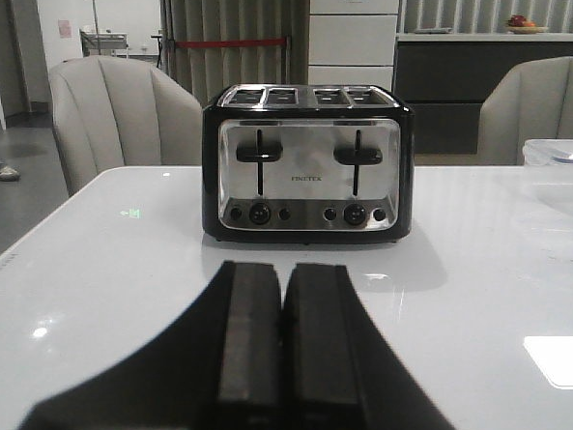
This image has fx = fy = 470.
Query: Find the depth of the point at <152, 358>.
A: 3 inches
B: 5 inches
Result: A: 3 inches
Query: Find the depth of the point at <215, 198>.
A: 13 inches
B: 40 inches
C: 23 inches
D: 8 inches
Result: C: 23 inches
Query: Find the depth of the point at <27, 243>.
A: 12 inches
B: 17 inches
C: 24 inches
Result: C: 24 inches
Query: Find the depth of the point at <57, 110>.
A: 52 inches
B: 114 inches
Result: A: 52 inches
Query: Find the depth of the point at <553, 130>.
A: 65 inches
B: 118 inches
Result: A: 65 inches
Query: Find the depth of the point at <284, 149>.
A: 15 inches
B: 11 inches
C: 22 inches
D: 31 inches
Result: C: 22 inches
